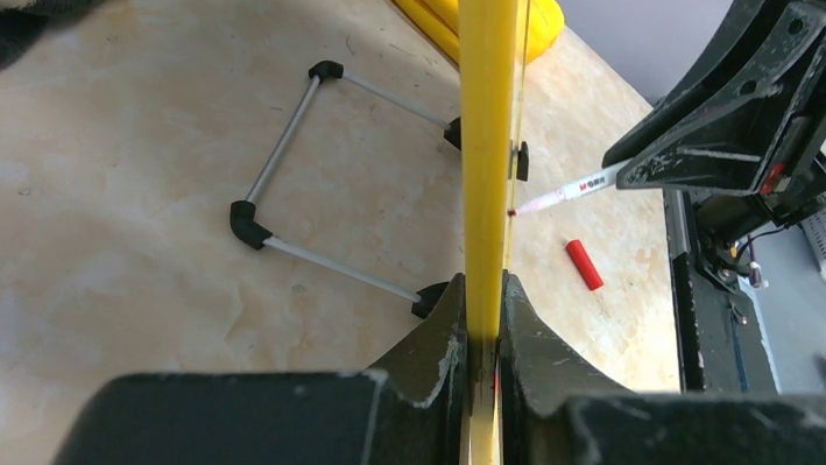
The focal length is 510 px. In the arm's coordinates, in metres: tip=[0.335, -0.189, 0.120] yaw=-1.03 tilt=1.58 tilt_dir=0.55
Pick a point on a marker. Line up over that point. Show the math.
Marker: at (569, 191)
Where the gripper would land: (341, 408)
Offset right in the picture ≈ 0.080 m
Offset up in the picture ≈ 0.113 m
Picture right, in the arm's axes = (cos(yaw), sin(yaw)) = (cos(-1.03), sin(-1.03)) = (0.515, -0.857)
Picture up, in the arm's axes = (-sin(yaw), cos(yaw)) = (0.857, 0.515)
Move = offset right × picture right + offset up × picture up = 0.080 × (0.515, -0.857) + 0.113 × (0.857, 0.515) = (0.138, -0.010) m
Goal = tip + move = (0.335, -0.189) + (0.138, -0.010) = (0.473, -0.199) m
Distance to move = √(0.138² + (-0.010)²) = 0.138 m
Already lined up (within 0.02 m)? 0.138 ≥ 0.02, so no
